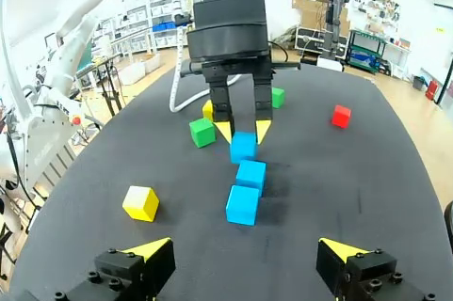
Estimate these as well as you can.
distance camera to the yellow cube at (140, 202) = 19 cm.
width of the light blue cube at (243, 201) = 3 cm.
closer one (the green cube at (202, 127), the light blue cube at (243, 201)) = The light blue cube.
